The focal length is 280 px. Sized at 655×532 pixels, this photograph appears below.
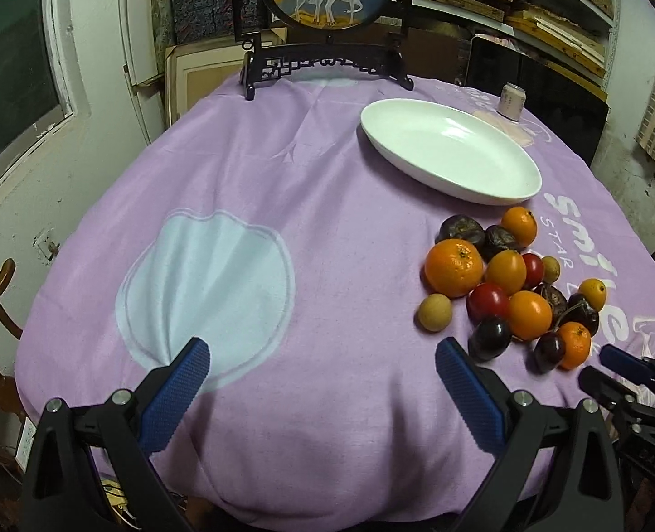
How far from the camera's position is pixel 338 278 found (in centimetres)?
19.9

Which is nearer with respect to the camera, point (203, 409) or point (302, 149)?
point (203, 409)

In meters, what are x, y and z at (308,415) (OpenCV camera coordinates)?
(-0.010, 0.082, 0.136)

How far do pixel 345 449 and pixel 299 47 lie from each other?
2.161 ft

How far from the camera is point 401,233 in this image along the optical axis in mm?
234

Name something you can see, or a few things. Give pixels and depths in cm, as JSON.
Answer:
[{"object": "black stand", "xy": [326, 58], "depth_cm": 50.1}, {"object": "longan", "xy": [435, 312], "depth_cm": 16.9}, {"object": "small can", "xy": [513, 101], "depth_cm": 47.6}]

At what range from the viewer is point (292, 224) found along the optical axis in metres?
0.225

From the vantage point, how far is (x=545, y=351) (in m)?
0.148

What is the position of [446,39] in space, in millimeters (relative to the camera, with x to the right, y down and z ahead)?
(557, -1032, 873)

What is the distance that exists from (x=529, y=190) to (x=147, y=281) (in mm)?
406

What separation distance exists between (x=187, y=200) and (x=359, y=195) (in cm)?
16.9

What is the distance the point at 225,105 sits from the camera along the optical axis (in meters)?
0.430

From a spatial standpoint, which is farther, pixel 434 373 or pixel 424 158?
pixel 424 158

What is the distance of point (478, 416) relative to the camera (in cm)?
6.9

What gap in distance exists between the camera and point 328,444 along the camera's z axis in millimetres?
126

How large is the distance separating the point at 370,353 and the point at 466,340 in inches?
2.79

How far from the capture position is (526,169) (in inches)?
11.82

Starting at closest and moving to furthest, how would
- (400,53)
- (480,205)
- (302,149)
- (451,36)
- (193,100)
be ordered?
(480,205) < (302,149) < (400,53) < (451,36) < (193,100)
